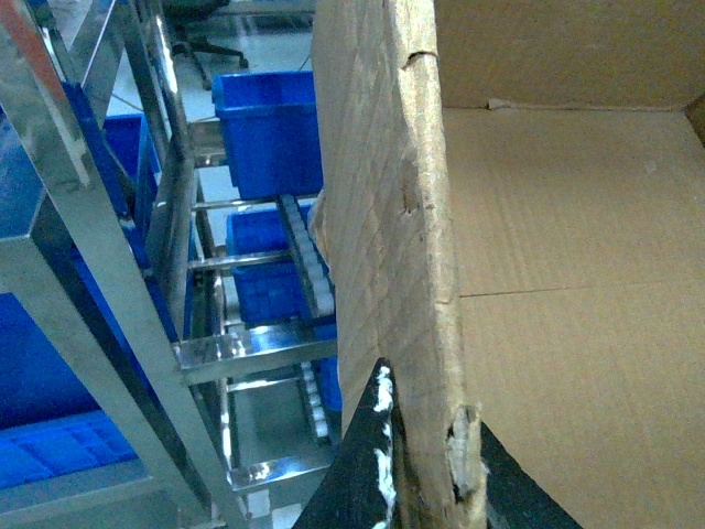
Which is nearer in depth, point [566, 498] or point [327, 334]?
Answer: point [566, 498]
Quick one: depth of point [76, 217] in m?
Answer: 0.357 meters
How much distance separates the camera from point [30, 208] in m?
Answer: 0.350 meters
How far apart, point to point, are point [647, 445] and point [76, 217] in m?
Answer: 0.432 meters
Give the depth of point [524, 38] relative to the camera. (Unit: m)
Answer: 0.279 meters
